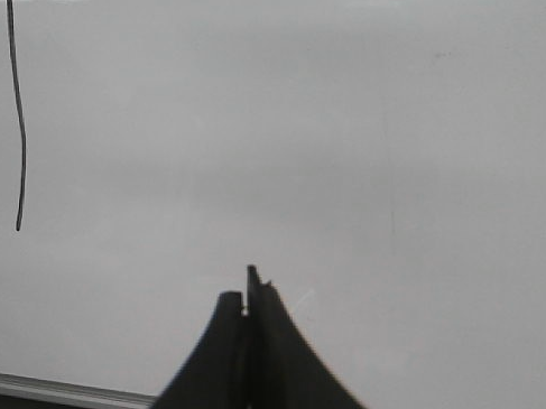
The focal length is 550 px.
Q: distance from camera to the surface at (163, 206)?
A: 13.9 in
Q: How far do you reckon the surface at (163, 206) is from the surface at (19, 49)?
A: 5.4 in
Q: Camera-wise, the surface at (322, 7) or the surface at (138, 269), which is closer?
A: the surface at (322, 7)
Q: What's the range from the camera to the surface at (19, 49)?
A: 13.5 in
